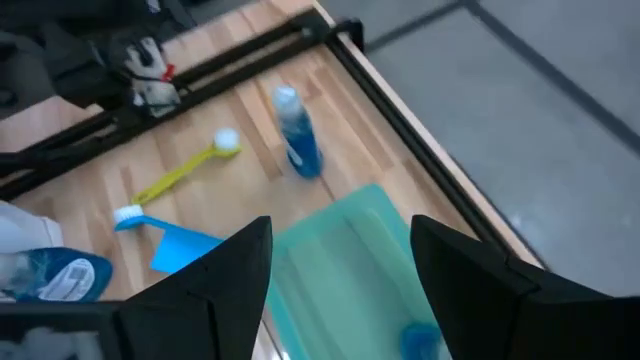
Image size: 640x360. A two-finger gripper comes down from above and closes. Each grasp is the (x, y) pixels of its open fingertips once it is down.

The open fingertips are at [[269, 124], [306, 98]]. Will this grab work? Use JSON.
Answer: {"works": true}

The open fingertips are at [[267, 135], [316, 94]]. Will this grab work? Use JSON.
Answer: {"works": true}

